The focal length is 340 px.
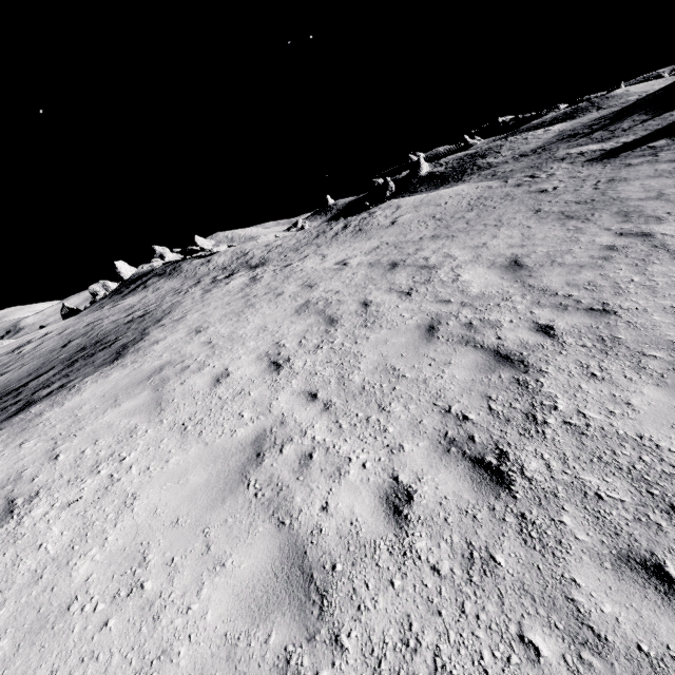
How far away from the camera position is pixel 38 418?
636cm

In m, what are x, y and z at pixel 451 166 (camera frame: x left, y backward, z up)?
(-17.99, -53.06, 26.95)

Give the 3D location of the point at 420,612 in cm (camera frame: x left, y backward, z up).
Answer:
(-65, -266, -217)

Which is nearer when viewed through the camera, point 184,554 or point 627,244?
point 184,554

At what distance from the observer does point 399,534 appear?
10.6 ft

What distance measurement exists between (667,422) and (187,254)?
4010cm

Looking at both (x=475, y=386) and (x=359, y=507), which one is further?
(x=475, y=386)

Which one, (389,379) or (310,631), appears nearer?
(310,631)

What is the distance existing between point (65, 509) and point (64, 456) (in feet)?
3.71

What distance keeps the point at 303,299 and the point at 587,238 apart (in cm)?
796

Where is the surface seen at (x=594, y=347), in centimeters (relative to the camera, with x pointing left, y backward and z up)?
(-386, -507, -15)

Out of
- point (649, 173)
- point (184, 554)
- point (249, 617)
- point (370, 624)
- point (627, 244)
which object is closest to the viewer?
point (370, 624)

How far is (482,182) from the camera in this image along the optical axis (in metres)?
24.4

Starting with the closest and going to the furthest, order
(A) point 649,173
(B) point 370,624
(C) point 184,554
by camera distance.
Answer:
(B) point 370,624
(C) point 184,554
(A) point 649,173

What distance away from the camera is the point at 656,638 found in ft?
7.42

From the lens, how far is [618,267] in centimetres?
702

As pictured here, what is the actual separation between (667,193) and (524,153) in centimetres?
3280

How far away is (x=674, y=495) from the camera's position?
3.00 m

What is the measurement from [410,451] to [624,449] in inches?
85.9

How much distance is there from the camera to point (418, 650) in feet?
8.06

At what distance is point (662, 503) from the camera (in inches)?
117

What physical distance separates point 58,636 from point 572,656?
4153 mm

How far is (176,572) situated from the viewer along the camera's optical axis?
329 cm
